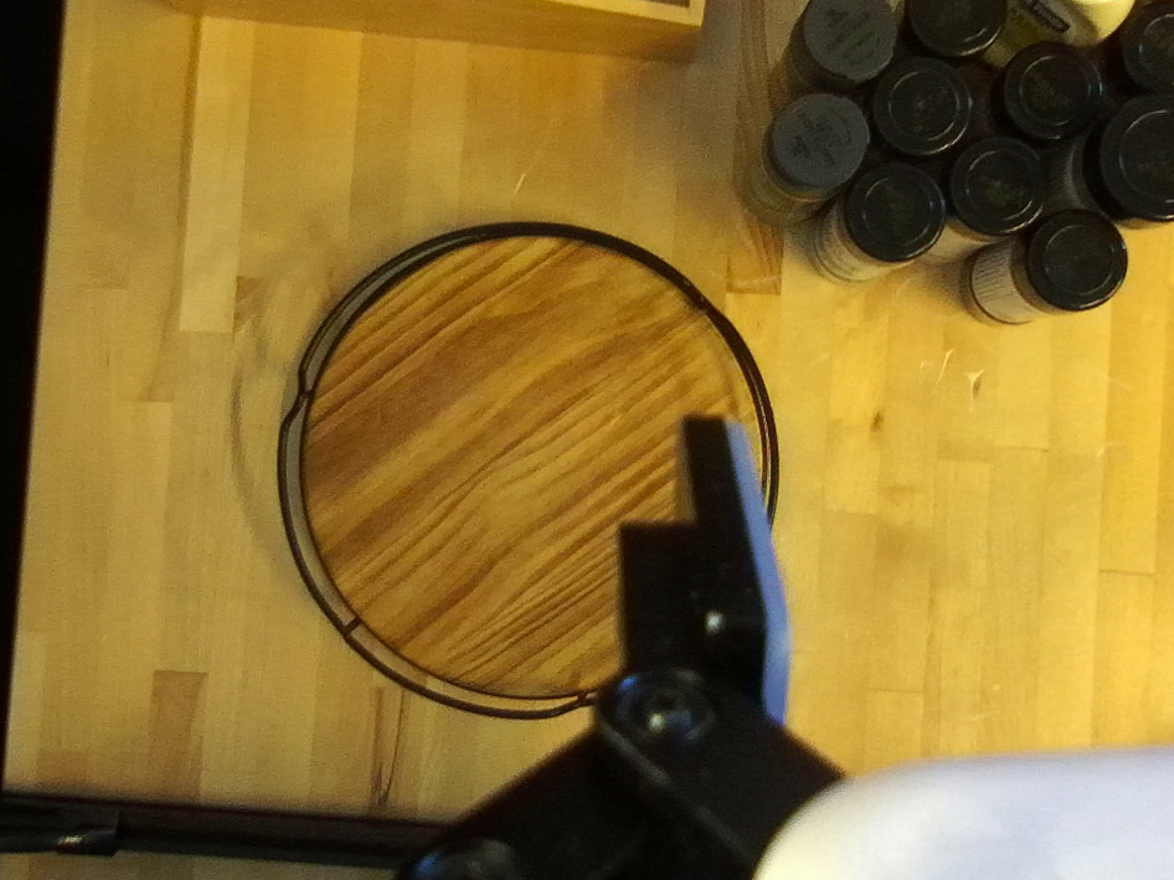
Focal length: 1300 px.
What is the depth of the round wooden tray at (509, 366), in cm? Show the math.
Physical span ~ 24.5 cm
Opposite edges: (342, 633), (677, 273)
Span in pixels = sqrt((677 - 342)**2 + (633 - 273)**2) = 492 px
Depth = focal length * physical span / span in pixels = 1300 * 24.5 / 492 = 64.7 cm
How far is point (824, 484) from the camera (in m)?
0.668
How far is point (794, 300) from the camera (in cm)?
67.1
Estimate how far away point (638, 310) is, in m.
0.649
